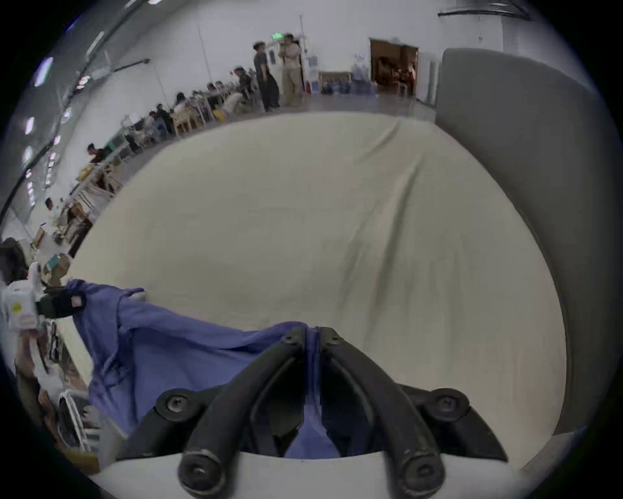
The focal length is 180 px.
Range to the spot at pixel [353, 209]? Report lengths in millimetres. 352
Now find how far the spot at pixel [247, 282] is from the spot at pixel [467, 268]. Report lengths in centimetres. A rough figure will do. 38
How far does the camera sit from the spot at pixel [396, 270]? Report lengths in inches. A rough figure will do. 10
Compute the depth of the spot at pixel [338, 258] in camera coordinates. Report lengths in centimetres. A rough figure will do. 29
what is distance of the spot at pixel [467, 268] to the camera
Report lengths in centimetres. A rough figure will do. 25
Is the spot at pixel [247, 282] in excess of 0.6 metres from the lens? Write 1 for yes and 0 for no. 0
